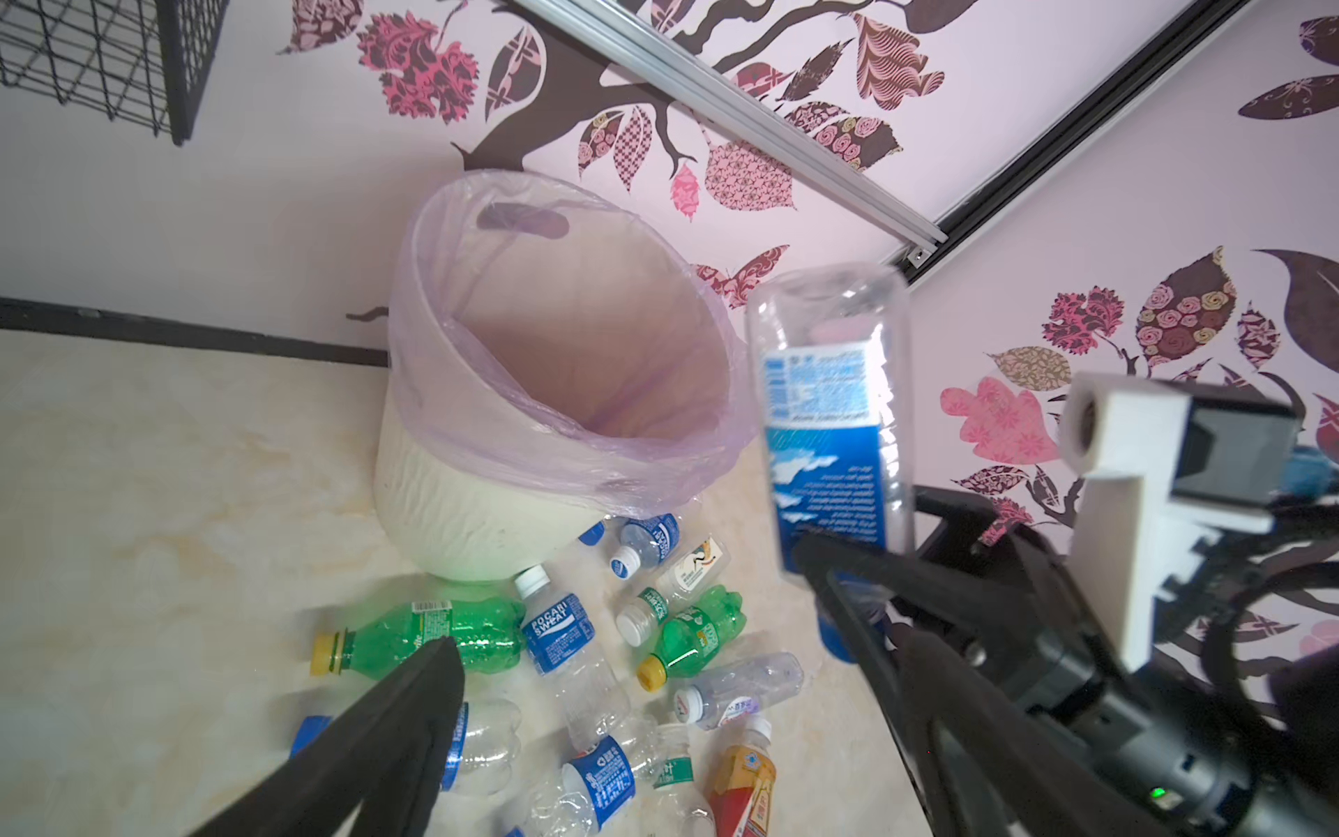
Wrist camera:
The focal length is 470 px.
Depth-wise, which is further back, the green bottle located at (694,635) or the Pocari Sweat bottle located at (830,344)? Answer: green bottle
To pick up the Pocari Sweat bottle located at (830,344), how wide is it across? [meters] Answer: 0.050
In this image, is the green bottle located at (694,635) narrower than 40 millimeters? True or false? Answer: false
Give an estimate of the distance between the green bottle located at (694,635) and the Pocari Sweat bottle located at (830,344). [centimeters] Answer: 46.3
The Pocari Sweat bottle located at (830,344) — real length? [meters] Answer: 0.095
